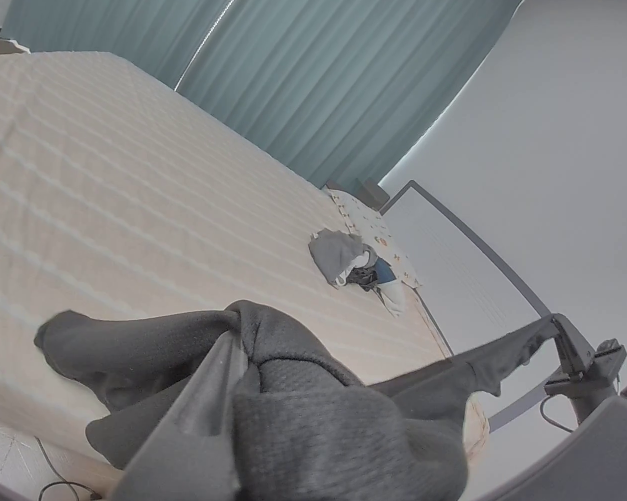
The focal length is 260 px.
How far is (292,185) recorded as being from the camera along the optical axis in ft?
4.224

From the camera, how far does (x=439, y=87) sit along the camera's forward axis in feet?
5.671

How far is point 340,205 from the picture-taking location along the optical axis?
1.591 meters

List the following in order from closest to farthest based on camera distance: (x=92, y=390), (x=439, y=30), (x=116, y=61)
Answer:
(x=92, y=390), (x=116, y=61), (x=439, y=30)

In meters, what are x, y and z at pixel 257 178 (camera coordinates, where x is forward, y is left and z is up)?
(1.014, 0.226, 0.293)

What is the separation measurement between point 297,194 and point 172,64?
4.016 feet

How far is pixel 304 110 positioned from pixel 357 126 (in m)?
0.431

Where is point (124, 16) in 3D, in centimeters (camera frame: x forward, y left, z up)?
(93.4, 114.8, 148.3)

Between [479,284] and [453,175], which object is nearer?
[479,284]

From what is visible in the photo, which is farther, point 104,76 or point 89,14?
point 89,14

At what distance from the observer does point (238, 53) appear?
1.305m

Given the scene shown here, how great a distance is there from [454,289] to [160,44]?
2237 millimetres

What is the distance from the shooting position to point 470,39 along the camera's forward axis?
1.515 metres

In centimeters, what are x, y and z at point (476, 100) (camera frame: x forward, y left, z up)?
(159.7, -125.0, 101.1)

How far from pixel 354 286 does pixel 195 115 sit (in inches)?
41.11

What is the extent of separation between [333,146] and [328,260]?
1.318 m

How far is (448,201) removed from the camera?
1.522m

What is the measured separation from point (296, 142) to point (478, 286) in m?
1.445

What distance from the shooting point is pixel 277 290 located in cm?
59.8

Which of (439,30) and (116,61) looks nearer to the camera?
(116,61)

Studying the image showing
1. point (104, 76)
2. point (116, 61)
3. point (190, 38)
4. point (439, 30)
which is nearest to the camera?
point (104, 76)

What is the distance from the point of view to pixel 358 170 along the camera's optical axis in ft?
6.697

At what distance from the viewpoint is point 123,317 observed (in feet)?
0.940
